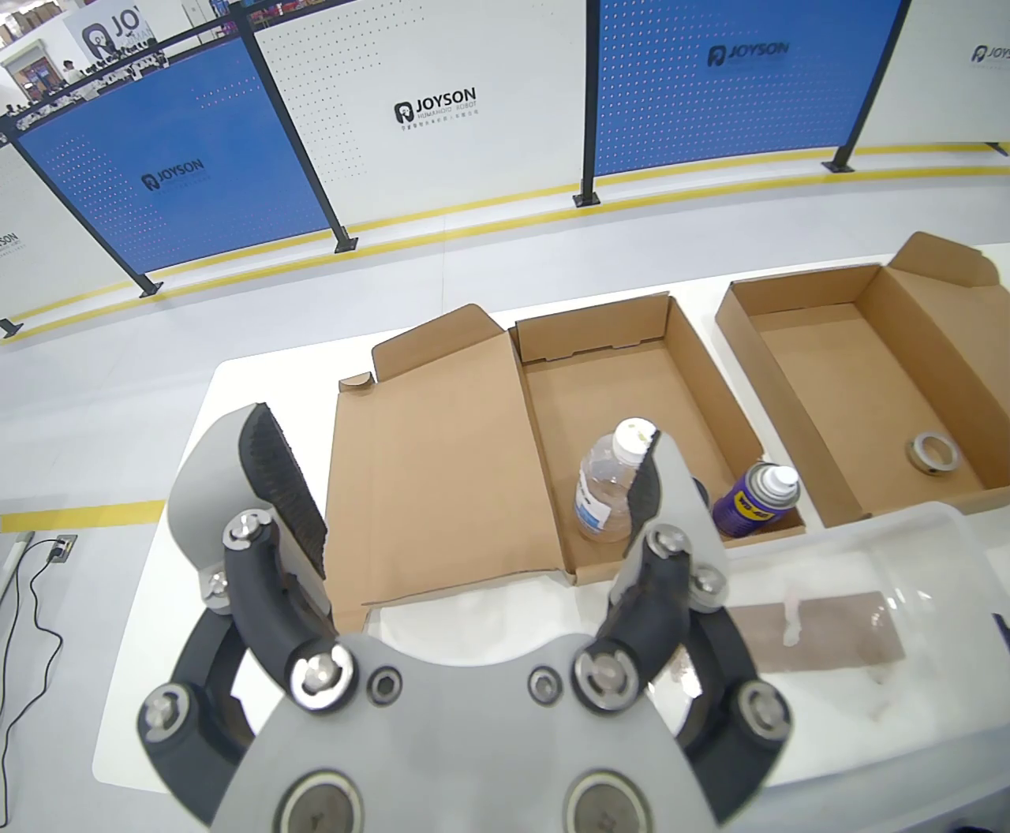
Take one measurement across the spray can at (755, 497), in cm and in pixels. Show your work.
Real size ≈ 4.3 cm
Edges: (740, 478), (772, 520)
Size in the image = √((772 - 740)² + (520 - 478)²) = 53 px
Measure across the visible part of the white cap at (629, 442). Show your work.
Real size ≈ 3.6 cm
Edges: (621, 463), (640, 418)
Size in the image = √((640 - 621)² + (463 - 418)²) = 49 px
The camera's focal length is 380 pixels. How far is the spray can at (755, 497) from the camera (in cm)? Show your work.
Distance from the camera = focal length × real size / size in the image = 380 × 4.3 / 53 = 30.8 cm
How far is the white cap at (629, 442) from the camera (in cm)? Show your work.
Distance from the camera = focal length × real size / size in the image = 380 × 3.6 / 49 = 27.9 cm
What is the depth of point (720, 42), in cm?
157.4
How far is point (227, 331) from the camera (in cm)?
202.9
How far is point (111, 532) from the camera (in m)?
1.420
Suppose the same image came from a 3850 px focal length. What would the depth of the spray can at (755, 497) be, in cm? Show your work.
Distance from the camera = focal length × real size / size in the image = 3850 × 4.3 / 53 = 312.4 cm
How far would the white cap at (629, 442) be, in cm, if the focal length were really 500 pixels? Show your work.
Distance from the camera = focal length × real size / size in the image = 500 × 3.6 / 49 = 36.7 cm
